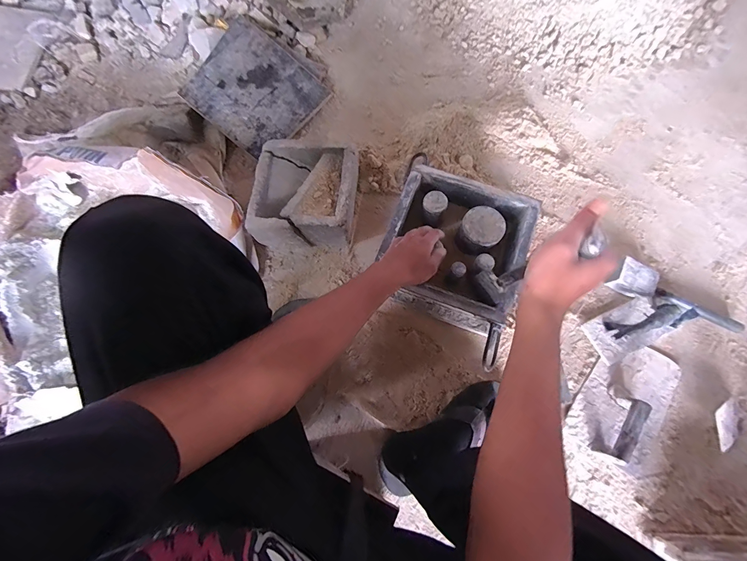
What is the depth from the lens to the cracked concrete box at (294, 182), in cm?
71.2
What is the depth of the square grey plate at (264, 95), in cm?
80.1
